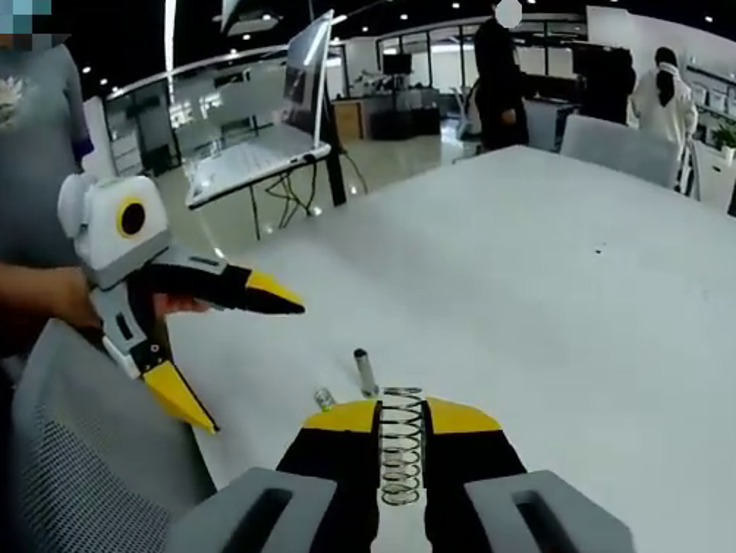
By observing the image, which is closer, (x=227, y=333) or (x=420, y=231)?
(x=227, y=333)

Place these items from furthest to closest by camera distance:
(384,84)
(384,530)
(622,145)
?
(384,84), (622,145), (384,530)

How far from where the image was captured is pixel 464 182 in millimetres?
724

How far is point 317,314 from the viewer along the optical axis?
39.2cm

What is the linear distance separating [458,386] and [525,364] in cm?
7.6

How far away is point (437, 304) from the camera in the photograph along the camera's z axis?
0.376 m

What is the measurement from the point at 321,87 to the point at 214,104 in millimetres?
4792

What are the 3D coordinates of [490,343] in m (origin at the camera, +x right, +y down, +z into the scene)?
(0.131, 0.074, 0.311)

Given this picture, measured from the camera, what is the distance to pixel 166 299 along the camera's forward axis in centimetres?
22.9

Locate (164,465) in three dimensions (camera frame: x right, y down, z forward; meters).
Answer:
(-0.198, 0.181, 0.208)

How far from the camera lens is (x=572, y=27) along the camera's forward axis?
2.719m

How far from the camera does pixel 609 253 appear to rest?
40.6 centimetres

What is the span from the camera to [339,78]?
15.449 ft

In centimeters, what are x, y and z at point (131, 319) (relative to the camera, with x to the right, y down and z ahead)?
(-15.7, 2.9, 16.0)

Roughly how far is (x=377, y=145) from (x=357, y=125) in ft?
2.126

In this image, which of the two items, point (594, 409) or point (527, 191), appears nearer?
point (594, 409)

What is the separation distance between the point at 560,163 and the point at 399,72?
163.21 inches

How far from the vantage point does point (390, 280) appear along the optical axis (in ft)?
1.407

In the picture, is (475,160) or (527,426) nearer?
(527,426)

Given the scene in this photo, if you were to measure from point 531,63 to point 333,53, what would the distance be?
3.406 metres

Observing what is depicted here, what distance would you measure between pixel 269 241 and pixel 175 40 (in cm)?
549.0

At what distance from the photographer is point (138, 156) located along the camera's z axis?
3.674 m

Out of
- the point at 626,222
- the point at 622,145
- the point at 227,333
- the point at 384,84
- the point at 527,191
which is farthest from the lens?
the point at 384,84
